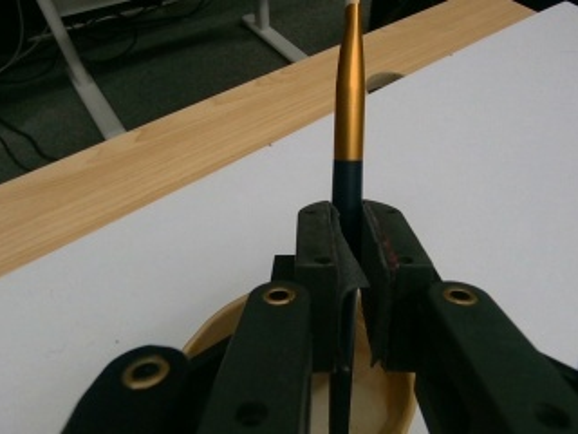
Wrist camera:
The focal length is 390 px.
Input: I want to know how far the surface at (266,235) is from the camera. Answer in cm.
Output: About 24.3cm.
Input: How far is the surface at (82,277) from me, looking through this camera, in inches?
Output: About 9.0in.
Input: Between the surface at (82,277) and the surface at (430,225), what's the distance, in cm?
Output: About 21.3cm.
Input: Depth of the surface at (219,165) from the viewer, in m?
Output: About 0.307m.
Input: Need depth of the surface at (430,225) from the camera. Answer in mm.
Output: About 247mm.
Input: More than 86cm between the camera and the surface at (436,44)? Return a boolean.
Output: False
